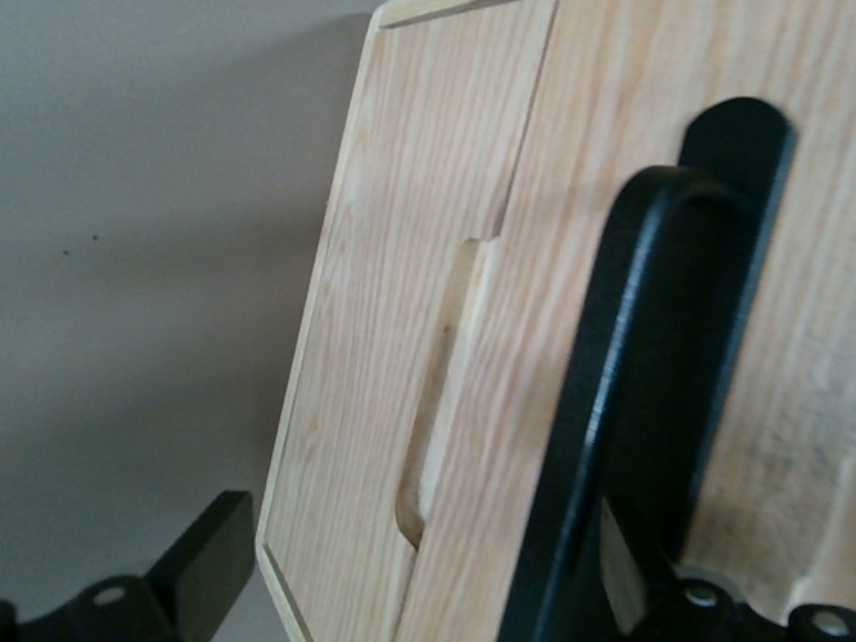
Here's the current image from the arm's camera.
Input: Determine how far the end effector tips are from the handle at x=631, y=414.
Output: Approx. 6.0 centimetres
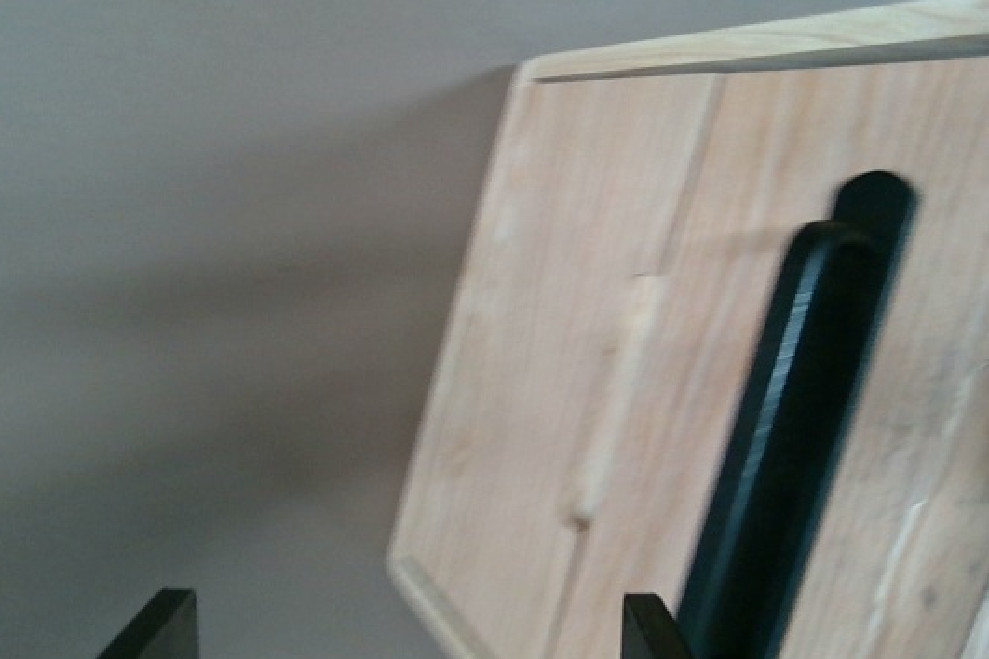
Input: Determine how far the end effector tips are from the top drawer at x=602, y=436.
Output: Approx. 18.1 centimetres
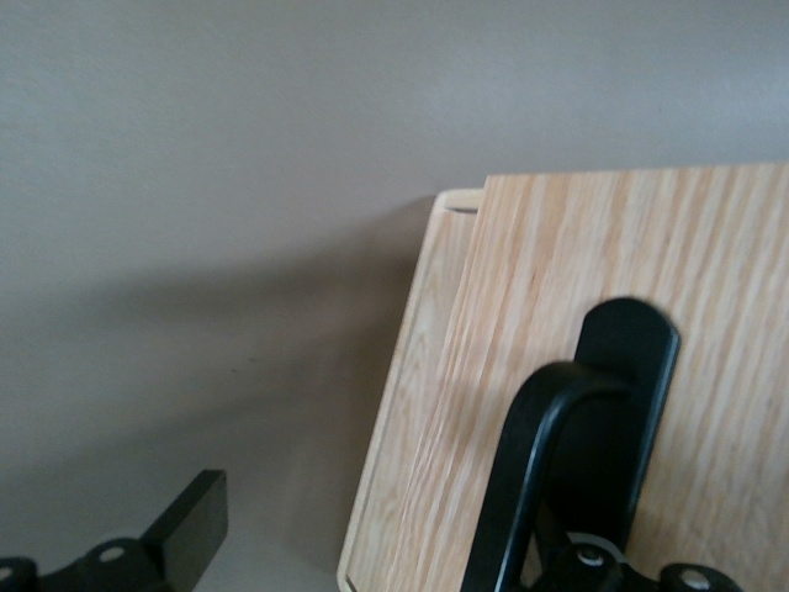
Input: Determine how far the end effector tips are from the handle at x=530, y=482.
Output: Approx. 6.2 centimetres
